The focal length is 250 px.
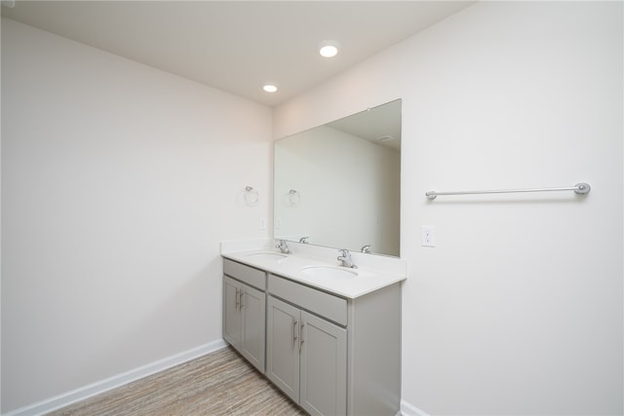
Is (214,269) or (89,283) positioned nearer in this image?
(89,283)

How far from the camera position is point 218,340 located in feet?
7.85

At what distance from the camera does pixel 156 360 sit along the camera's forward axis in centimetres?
204

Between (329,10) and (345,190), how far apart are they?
1.24 meters

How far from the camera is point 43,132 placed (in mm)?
1626

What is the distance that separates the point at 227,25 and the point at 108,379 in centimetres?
258

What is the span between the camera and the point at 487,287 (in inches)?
52.2

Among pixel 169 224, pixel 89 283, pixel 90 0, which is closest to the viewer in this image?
pixel 90 0

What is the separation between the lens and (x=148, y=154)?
2.03 meters

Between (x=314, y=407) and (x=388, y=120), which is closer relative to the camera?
(x=314, y=407)

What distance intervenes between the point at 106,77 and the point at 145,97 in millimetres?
254

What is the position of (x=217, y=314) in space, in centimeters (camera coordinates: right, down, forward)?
(-90, 101, 240)

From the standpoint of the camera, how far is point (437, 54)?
1.53 meters

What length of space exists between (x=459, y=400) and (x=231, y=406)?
4.64 ft

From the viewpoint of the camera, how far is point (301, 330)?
1.56 metres

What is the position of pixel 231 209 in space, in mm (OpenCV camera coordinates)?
(-796, 19, 2490)

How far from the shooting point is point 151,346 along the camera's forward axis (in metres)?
2.02

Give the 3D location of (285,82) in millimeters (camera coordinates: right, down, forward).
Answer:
(-241, -1129, 2260)

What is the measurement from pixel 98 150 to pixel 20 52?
66 centimetres

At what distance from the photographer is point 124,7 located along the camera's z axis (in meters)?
1.43

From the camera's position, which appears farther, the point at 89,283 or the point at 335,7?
the point at 89,283

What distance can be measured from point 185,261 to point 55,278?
80cm

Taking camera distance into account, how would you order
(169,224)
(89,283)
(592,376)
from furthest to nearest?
(169,224), (89,283), (592,376)
